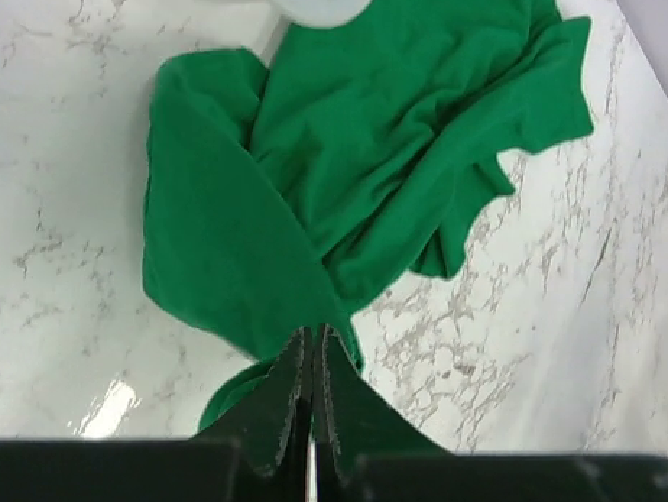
**Question:** What distance is point (97, 58) from the camera at? No need to be exact. Reply in plain English.
**Answer:** Measured from the camera, point (97, 58) is 11 inches away.

**Question:** Tell me the distance from the viewpoint to point (394, 90). No need to be exact. Reply in plain English.
**Answer:** Point (394, 90) has a depth from the camera of 14 inches.

**Question:** Can you measure point (394, 90) to point (2, 288)? No need to be exact. Reply in plain English.
**Answer:** distance from point (394, 90) to point (2, 288) is roughly 10 inches

